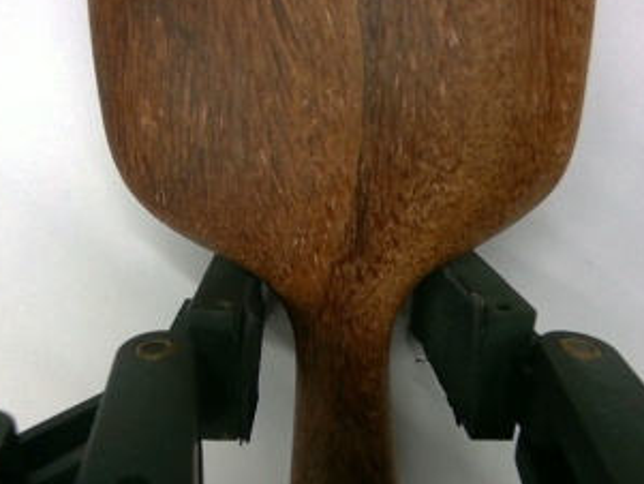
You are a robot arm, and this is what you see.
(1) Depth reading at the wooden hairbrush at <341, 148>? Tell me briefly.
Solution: That's 63 millimetres.
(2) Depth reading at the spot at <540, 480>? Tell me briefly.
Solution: That's 66 millimetres.
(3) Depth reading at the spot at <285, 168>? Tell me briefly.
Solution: That's 64 millimetres.
